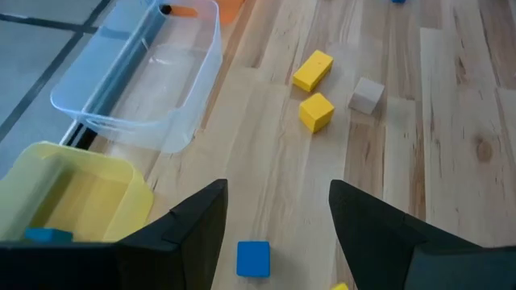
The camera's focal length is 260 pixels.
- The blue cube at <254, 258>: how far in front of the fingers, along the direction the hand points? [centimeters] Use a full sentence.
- Depth-wise, along the approach, the blue cube at <254, 258> lies in front of the fingers by 9.2cm.
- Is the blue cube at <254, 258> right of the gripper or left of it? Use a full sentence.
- Relative to the end effector, the blue cube at <254, 258> falls on the left.
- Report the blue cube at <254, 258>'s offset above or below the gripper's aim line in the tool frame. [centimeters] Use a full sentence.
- In the gripper's own frame, the vertical correction needed to align with the blue cube at <254, 258> is 12.1cm down.
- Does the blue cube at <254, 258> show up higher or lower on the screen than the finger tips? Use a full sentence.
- In the image, the blue cube at <254, 258> appears lower than the finger tips.
